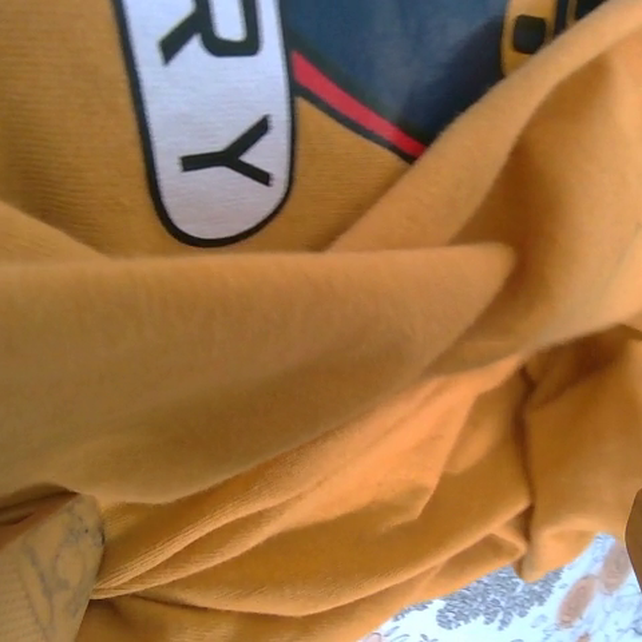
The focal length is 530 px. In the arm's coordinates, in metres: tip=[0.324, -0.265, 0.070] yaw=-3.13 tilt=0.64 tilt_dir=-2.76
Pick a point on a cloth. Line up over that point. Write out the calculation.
Cloth: pixel (508, 321)
Going straight down, the gripper lands at: (321, 482)
Error right in the picture ~ 0.039 m
Error up in the picture ~ 0.030 m
Picture right, in the arm's axes = (cos(yaw), sin(yaw)) = (cos(-3.13), sin(-3.13)) = (-1.000, -0.012)
Picture up, in the arm's axes = (-sin(yaw), cos(yaw)) = (0.012, -1.000)
Move = error right * picture right + error up * picture up = 0.039 * (-1.000, -0.012) + 0.030 * (0.012, -1.000) = (-0.039, -0.030) m
Goal = tip + move = (0.324, -0.265) + (-0.039, -0.030) = (0.285, -0.295) m
Distance to move = sqrt((-0.039)**2 + (-0.030)**2) = 0.049 m
Lined up before the move (within 0.02 m)? 0.049 >= 0.02, so no
